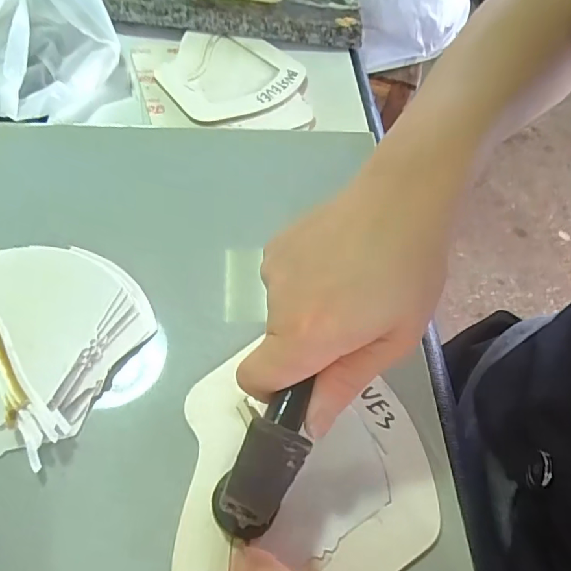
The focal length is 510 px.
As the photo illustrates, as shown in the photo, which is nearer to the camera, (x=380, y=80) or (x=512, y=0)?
(x=512, y=0)

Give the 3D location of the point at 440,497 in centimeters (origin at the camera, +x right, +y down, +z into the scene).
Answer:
(7.5, 10.2, 24.3)

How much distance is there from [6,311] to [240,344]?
4.77 inches

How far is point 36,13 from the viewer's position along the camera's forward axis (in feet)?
1.381

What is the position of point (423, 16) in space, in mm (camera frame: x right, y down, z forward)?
(233, -454, 853)

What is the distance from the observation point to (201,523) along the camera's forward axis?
226mm

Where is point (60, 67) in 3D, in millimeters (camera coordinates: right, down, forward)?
(-186, -181, 423)

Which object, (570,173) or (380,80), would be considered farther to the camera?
(570,173)

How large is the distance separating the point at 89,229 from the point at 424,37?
2.578ft

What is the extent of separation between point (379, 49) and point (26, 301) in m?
0.790

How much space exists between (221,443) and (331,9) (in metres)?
0.444

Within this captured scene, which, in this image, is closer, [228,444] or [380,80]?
[228,444]

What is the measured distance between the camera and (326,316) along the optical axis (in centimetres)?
19.8

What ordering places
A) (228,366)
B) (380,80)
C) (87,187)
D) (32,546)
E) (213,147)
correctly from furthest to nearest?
(380,80) → (213,147) → (87,187) → (228,366) → (32,546)

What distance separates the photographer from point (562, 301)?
131.3 cm

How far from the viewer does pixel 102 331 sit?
0.266 m

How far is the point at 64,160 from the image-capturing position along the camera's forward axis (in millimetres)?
340

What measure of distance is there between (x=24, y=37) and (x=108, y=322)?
0.266m

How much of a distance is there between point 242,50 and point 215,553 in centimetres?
42.3

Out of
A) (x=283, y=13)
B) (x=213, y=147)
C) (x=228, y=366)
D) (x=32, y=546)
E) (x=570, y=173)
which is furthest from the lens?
(x=570, y=173)

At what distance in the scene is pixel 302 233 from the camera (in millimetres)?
233

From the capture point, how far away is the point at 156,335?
280 millimetres

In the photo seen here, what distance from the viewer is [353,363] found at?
8.31 inches
